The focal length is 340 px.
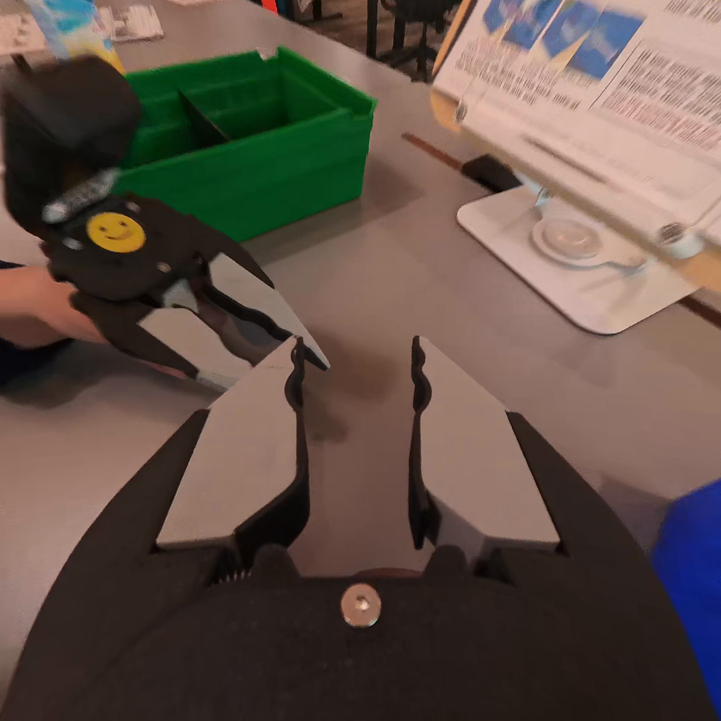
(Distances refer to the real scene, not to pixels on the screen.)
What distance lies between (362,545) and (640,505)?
0.192 meters

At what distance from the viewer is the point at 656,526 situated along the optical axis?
22.3cm

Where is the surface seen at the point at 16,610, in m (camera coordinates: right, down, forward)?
(-0.199, 0.144, 0.191)

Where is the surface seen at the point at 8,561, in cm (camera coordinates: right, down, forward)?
(-21.6, 12.4, 20.5)

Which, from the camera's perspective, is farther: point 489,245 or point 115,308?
point 489,245

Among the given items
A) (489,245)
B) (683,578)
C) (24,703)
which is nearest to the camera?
(24,703)

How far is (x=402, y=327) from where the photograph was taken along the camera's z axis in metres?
0.319

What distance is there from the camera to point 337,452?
0.813 ft

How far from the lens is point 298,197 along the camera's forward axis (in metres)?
0.385

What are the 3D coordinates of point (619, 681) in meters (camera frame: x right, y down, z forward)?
(0.033, 0.040, 0.042)

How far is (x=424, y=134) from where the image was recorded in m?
0.543

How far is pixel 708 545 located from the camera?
170 millimetres

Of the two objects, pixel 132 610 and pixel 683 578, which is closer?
pixel 132 610

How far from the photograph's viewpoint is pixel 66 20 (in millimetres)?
491

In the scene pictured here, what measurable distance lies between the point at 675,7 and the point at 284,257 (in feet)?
1.085

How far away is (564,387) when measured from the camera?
283 mm

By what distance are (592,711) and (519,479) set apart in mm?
38

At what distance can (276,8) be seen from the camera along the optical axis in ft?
8.363

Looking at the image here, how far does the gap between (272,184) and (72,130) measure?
248mm

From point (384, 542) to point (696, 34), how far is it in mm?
360

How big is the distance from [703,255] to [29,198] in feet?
1.211

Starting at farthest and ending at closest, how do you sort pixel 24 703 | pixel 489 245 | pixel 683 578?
1. pixel 489 245
2. pixel 683 578
3. pixel 24 703

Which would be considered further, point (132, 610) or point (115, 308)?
point (115, 308)
